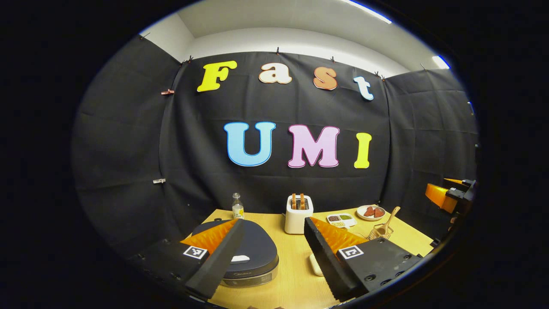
pixel (252, 86) range from camera: 82.3 cm
pixel (320, 165) distance from lens: 83.7 cm
pixel (272, 124) z distance from camera: 83.3 cm
shallower of pixel (361, 240) and pixel (199, 82): Pixel (361, 240)
pixel (216, 197) distance to camera: 81.6 cm
